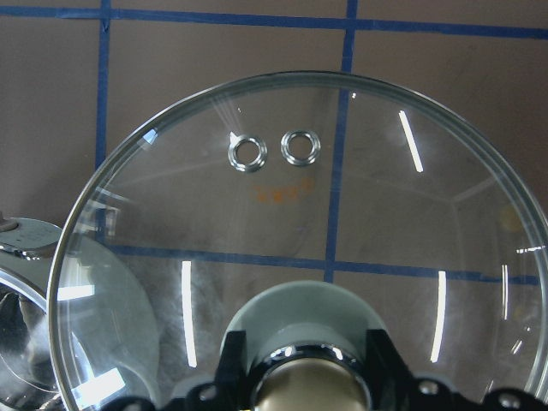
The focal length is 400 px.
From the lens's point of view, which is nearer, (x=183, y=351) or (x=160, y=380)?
(x=160, y=380)

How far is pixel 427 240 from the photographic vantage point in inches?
14.50

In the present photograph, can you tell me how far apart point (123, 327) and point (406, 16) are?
1.198 feet

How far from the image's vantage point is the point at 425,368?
0.30 metres

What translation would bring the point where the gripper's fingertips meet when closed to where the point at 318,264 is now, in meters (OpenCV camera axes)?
(0.032, 0.005, 0.263)

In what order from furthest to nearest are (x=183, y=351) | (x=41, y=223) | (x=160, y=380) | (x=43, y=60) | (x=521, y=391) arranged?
(x=43, y=60), (x=41, y=223), (x=183, y=351), (x=160, y=380), (x=521, y=391)

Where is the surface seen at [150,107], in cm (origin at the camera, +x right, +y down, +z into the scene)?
(-13.2, -9.8, 40.4)

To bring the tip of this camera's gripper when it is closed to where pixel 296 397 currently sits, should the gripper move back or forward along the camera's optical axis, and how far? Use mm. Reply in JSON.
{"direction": "back", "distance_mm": 32}

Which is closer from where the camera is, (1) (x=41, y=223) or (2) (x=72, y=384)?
(2) (x=72, y=384)

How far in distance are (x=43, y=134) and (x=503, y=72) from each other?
0.47 m

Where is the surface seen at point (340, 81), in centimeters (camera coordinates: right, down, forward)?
(3.3, -6.5, 21.3)

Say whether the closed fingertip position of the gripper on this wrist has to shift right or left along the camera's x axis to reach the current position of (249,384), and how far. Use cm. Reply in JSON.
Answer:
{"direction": "left", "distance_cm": 2.1}

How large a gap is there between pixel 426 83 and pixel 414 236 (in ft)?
0.49

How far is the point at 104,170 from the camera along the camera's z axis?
0.21m

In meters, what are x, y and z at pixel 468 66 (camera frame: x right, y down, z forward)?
(0.185, -0.133, 0.385)

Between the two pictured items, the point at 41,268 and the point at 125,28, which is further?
the point at 125,28

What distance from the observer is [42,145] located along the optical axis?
41.4cm

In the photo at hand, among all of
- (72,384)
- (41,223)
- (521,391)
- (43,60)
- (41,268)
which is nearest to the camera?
(521,391)

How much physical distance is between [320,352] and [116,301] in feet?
0.47

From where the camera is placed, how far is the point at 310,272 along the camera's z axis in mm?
421

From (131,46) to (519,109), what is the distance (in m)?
0.39

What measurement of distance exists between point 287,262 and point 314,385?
10.87 inches

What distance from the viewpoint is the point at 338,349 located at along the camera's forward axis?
0.14 meters

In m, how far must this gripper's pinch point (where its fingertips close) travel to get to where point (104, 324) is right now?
0.12

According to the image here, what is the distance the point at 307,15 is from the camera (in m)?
0.39

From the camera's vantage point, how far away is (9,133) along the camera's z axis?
1.358 ft

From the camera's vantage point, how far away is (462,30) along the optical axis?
0.38 meters
